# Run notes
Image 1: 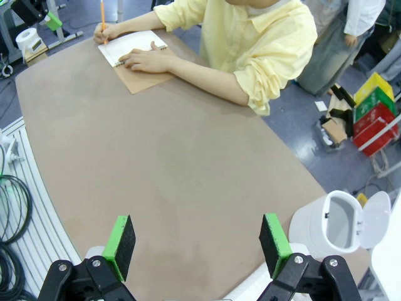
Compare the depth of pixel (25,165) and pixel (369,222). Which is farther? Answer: pixel (25,165)
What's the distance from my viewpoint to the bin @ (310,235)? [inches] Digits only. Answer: 16.5
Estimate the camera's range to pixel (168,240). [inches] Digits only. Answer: 18.0
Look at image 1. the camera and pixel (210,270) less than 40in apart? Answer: yes
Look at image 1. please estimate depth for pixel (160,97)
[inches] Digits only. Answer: 24.5
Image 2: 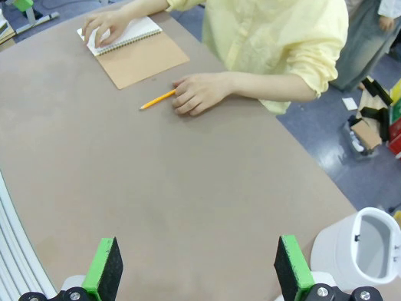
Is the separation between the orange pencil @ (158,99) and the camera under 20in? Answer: no
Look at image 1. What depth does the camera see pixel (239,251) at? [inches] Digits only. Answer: 18.5
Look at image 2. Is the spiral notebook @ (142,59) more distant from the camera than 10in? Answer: yes
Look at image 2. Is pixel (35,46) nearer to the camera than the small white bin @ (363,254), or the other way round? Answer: small white bin @ (363,254)
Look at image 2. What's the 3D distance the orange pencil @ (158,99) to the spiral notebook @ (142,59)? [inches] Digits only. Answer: 5.6
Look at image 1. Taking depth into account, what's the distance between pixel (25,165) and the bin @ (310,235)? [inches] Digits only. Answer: 32.9
